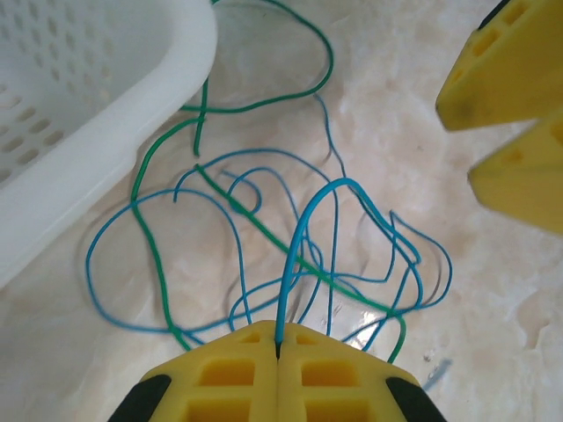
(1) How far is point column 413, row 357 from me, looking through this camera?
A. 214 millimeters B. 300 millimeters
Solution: A
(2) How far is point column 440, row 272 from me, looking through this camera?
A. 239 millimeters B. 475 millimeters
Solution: A
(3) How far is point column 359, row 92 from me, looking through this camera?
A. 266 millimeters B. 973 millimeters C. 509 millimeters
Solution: A
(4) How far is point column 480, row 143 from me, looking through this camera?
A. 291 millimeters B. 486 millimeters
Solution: A
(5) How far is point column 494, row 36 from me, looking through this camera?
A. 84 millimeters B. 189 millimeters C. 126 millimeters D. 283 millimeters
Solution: C
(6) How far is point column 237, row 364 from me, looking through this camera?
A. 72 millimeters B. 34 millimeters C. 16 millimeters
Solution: A
